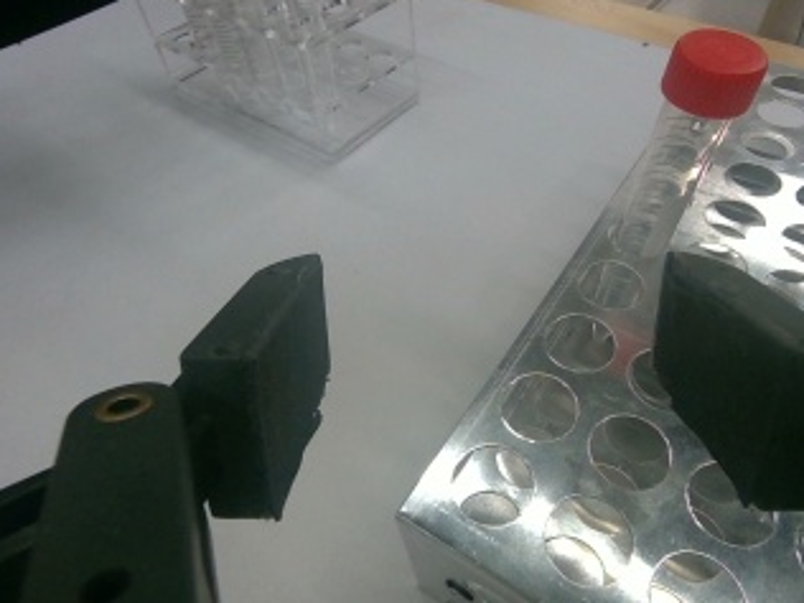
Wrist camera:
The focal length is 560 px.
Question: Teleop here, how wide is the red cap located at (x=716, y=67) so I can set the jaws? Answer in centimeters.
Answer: 1.9 cm

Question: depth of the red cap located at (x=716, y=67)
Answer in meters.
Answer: 0.120 m

